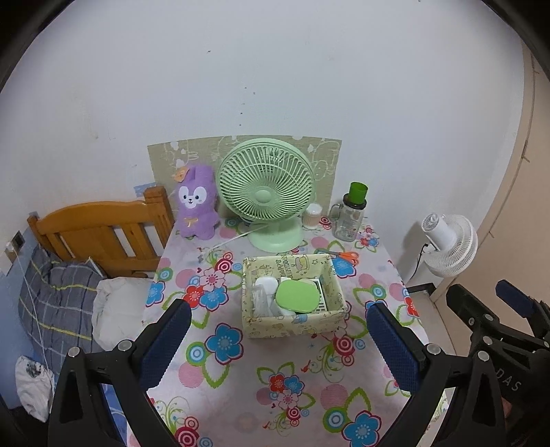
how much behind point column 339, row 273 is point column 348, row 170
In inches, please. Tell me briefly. I'd say 3.5 in.
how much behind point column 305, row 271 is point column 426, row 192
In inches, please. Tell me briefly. I'd say 8.8 in.
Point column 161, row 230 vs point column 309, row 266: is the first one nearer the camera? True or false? false
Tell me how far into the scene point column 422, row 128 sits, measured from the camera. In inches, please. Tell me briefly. Depth: 21.1 in.
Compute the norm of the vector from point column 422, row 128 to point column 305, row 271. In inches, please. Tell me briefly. Straight line: 25.4 in.
